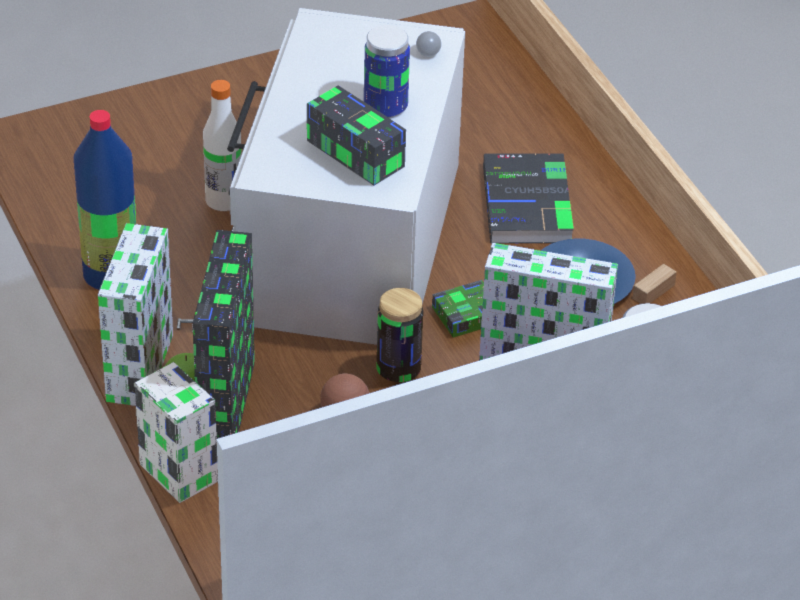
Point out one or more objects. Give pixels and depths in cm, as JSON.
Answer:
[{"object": "jar", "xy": [387, 69], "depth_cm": 373.8}, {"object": "box", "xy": [135, 311], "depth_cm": 359.4}]

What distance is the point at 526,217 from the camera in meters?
4.020

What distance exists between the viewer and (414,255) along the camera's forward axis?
12.162 feet

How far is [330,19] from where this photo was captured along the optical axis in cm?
398.6

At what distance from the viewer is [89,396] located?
16.604 feet

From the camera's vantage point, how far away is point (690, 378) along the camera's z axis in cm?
340.3

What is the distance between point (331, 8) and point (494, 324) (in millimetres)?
2550

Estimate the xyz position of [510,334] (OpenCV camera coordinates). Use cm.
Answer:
(15.9, 5.0, 363.5)

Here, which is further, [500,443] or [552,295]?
[552,295]

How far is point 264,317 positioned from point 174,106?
0.571m

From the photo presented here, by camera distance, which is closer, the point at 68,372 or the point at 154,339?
the point at 154,339

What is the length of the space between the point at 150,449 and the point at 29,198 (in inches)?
25.99

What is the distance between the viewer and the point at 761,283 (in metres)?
3.350

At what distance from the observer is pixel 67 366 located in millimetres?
5123

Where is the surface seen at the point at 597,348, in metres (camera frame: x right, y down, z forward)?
(0.257, 0.063, 3.279)

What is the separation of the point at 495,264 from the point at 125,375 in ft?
1.882

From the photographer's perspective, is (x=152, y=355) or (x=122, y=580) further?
(x=122, y=580)

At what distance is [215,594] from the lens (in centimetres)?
346.1
